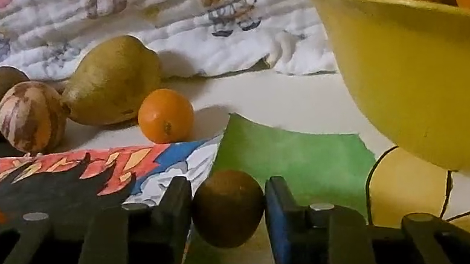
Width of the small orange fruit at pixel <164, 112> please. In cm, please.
3.2cm
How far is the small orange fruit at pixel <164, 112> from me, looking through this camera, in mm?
255mm
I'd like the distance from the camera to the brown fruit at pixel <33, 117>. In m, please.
0.275m
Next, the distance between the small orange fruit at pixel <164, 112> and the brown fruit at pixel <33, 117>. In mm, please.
93mm
